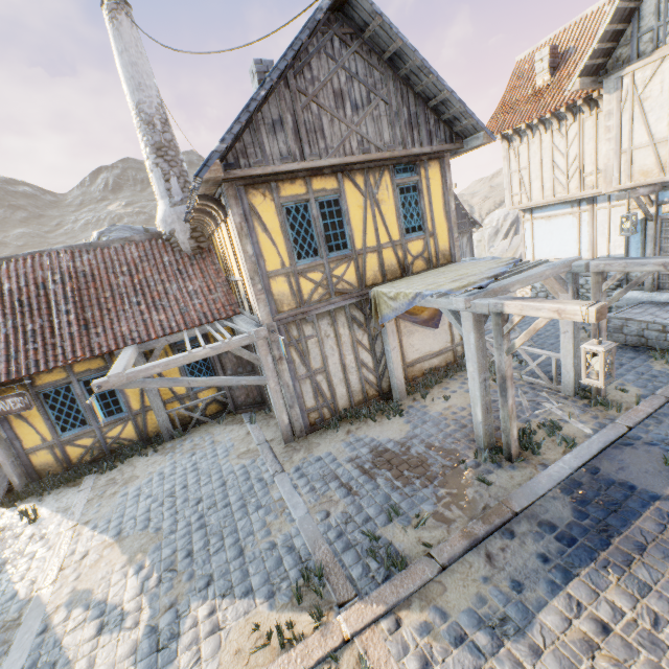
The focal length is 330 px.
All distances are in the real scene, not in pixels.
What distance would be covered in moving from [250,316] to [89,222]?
299ft

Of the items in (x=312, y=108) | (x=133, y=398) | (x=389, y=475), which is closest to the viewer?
(x=389, y=475)

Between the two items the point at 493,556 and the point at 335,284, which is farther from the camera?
the point at 335,284

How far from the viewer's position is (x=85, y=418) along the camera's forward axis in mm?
8805

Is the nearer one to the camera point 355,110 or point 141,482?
point 355,110

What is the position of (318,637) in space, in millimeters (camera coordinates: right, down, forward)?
(-190, 3557, 3932)

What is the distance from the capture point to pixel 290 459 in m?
7.46

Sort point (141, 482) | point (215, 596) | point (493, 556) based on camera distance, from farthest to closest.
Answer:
point (141, 482) > point (215, 596) > point (493, 556)

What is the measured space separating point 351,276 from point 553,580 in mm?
6367

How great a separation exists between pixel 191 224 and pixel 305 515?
337 inches

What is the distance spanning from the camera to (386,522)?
17.5ft

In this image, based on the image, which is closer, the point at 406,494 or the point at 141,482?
the point at 406,494

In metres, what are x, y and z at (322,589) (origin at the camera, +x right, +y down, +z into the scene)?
(-0.16, 3.38, 4.44)

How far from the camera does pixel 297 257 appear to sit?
24.4ft

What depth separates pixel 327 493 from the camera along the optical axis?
6.20 m

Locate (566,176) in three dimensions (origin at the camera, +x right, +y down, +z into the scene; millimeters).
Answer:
(8301, -5678, 11992)

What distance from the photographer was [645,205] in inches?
356

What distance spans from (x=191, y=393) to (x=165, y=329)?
2064 mm

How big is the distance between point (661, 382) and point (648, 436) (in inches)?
88.2

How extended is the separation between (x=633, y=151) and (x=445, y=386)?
8240mm

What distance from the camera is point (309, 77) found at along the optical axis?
22.0 feet

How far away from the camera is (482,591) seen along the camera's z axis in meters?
4.08

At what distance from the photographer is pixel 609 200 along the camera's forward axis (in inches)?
453
